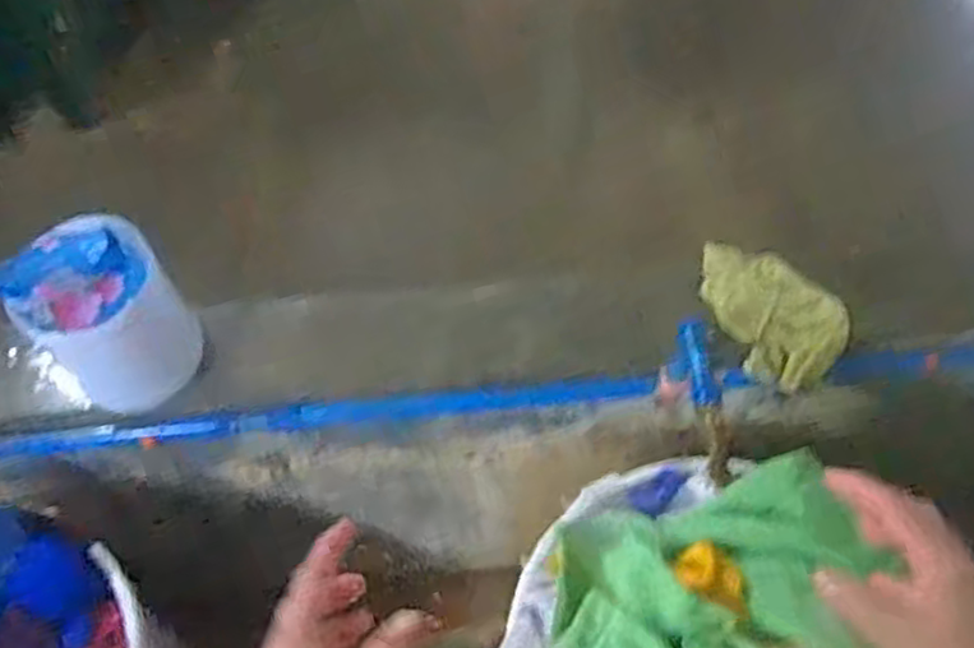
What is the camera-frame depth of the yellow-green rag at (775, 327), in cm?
105.3
